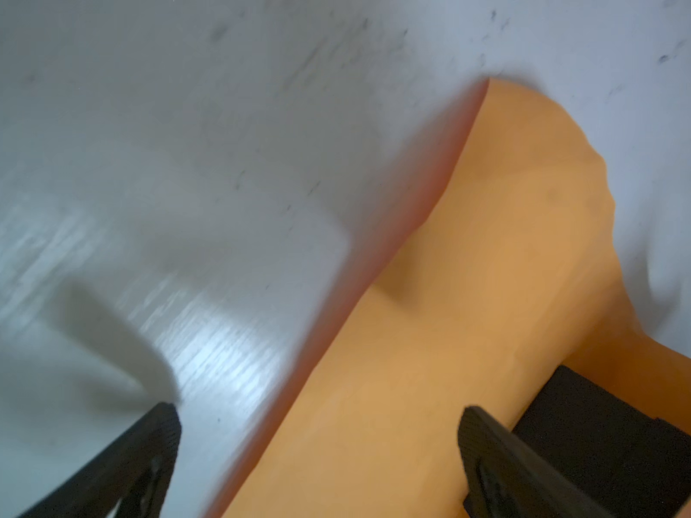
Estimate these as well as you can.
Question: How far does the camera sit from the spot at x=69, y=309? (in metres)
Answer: 0.077 m

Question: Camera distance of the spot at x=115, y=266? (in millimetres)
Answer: 81 mm

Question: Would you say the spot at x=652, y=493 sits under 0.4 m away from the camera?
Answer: yes

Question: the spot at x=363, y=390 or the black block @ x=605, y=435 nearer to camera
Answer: the spot at x=363, y=390

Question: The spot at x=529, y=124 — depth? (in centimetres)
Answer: 13.8 cm

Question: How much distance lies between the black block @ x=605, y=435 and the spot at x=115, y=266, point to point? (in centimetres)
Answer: 28.2 cm

